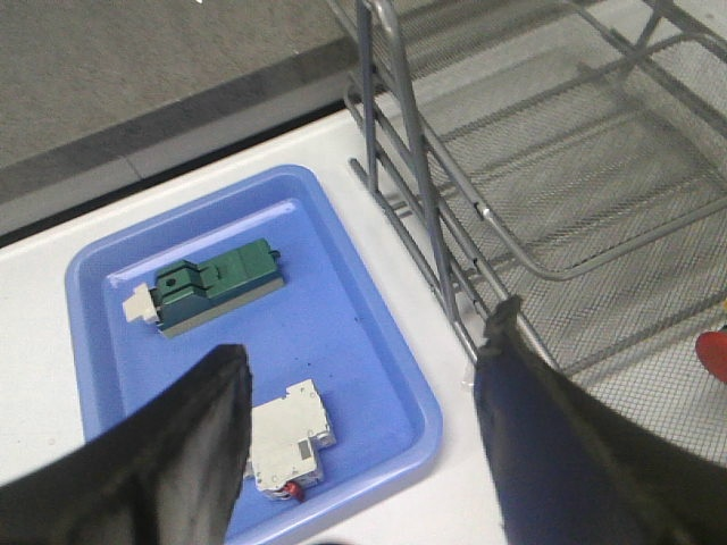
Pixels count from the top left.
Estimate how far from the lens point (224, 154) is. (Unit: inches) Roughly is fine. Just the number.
25
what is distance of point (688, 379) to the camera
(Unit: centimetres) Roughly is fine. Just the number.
43
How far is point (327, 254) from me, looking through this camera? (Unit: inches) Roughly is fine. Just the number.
21
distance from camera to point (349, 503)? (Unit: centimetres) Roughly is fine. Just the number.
39
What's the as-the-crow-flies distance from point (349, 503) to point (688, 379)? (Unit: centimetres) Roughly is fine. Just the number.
27
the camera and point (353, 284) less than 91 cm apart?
yes
